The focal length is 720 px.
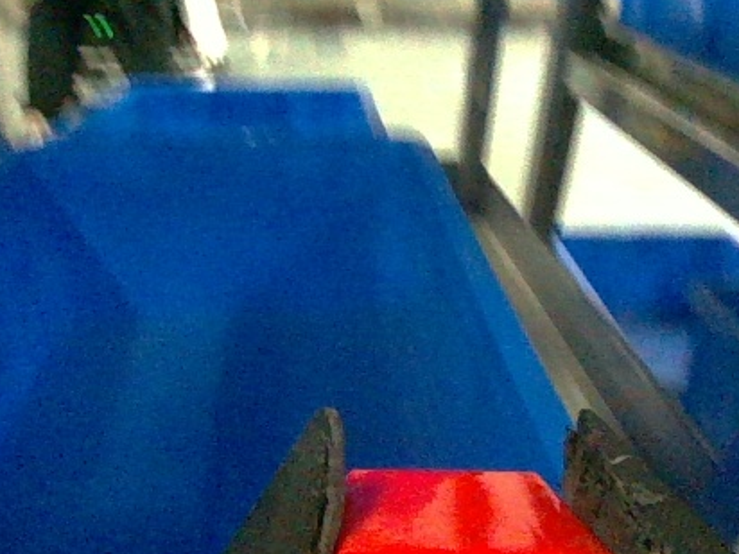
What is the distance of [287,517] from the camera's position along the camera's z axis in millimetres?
74

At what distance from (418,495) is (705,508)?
1.127ft

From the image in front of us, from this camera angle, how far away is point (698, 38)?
0.77 m

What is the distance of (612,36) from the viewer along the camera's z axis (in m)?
0.88

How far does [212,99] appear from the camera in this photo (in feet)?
3.30

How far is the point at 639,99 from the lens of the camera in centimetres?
73.8

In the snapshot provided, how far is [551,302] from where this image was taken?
0.75 m

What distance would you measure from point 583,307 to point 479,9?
0.44 meters

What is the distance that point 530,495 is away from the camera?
91 mm

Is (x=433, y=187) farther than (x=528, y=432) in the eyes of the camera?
Yes

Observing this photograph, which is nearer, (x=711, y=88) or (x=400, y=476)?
(x=400, y=476)

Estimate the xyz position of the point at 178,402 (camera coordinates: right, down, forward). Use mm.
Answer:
(-143, 94, 548)

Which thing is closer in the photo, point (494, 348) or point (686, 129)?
point (494, 348)

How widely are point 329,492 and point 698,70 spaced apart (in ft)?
2.40

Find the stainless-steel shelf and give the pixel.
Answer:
[580, 81]

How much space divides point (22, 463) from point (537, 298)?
0.51m

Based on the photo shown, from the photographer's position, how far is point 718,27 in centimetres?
72.6

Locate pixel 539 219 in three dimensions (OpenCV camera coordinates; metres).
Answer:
(0.244, -0.083, 1.040)

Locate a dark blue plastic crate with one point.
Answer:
(158, 330)
